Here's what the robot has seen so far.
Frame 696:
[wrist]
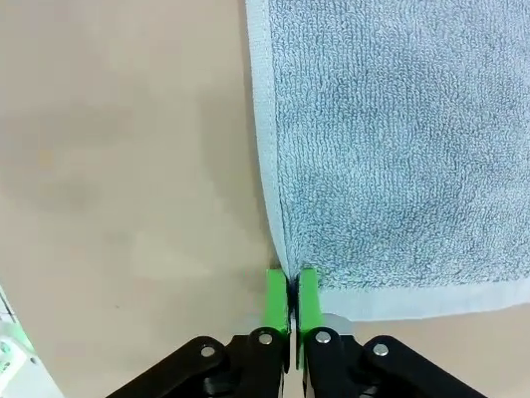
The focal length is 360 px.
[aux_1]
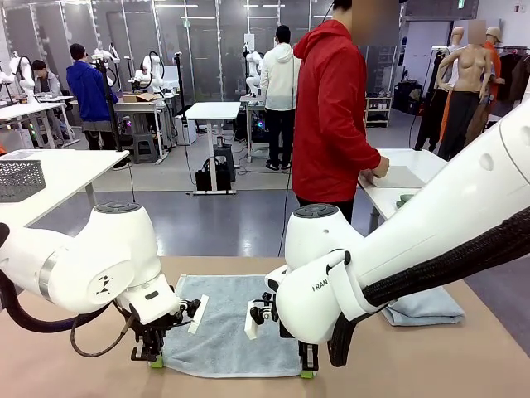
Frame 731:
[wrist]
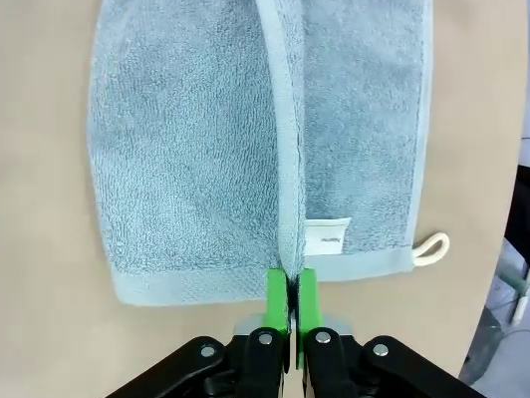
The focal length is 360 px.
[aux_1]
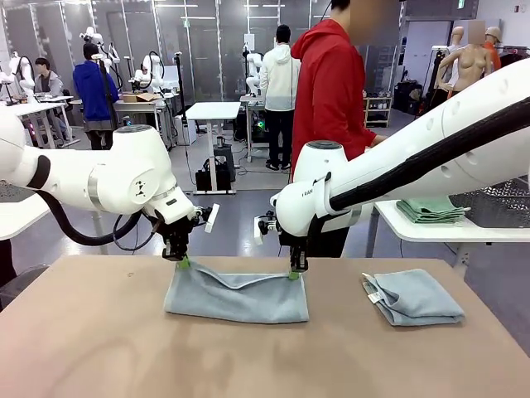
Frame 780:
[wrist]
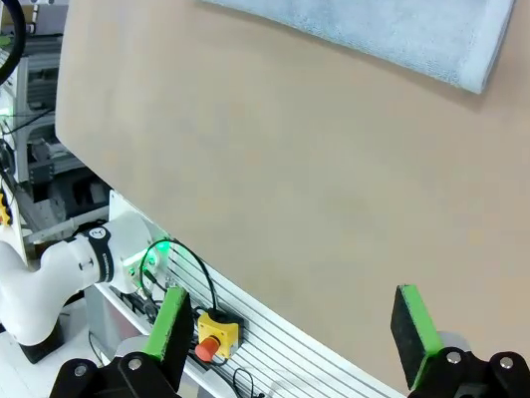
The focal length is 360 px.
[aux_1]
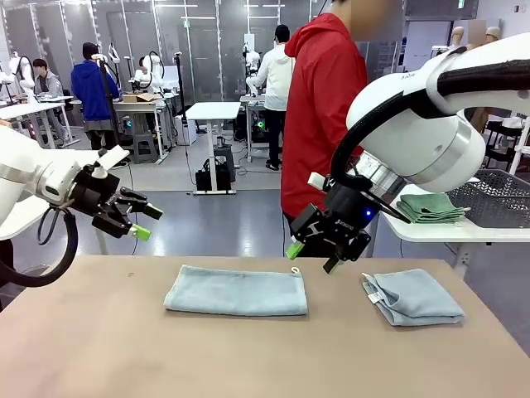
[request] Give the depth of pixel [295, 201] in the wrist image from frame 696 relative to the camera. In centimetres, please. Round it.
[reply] Estimated at 14 cm.
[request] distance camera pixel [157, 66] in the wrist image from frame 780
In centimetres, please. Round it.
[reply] Maybe 48 cm.
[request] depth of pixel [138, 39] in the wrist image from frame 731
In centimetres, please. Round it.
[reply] That's 18 cm.
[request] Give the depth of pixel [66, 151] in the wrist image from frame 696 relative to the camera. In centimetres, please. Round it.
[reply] 14 cm or so.
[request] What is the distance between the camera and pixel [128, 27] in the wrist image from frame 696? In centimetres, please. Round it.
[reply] Its depth is about 12 cm.
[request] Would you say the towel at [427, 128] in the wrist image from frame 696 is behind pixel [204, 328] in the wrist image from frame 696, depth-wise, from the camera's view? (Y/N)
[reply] N.
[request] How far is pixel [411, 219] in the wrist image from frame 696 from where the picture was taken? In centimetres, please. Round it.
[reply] Roughly 14 cm from the viewpoint.
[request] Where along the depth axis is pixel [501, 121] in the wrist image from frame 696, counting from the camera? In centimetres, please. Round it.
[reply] Pixel [501, 121] in the wrist image from frame 696 sits about 12 cm away.
